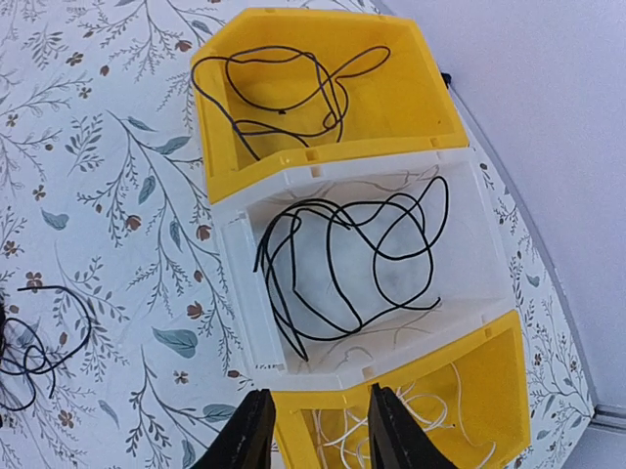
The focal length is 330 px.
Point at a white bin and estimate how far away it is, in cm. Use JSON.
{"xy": [470, 278], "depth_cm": 22.7}
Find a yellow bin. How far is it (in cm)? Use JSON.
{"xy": [401, 111], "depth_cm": 26.7}
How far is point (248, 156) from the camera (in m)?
0.217
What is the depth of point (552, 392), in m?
0.301
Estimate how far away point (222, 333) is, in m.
0.220
